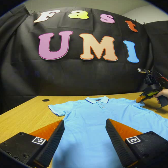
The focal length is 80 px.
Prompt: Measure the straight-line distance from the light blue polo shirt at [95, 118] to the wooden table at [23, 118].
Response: 302mm

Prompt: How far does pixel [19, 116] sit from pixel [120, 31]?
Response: 1106mm

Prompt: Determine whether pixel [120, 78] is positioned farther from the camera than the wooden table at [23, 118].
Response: Yep

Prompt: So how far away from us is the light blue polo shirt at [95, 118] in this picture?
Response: 285mm

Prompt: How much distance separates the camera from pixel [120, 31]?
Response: 624mm

